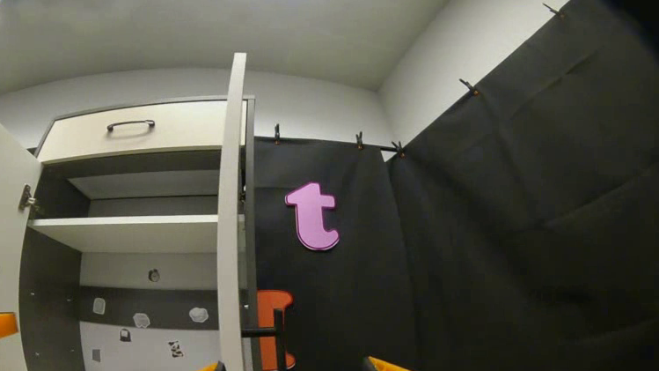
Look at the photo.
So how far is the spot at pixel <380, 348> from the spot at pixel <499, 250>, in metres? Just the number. 0.540
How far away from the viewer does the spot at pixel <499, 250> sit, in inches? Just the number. 29.0
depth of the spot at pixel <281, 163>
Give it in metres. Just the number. 1.127
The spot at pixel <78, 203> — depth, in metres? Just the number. 0.611
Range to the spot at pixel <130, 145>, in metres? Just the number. 0.518
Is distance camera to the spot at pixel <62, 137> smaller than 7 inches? no
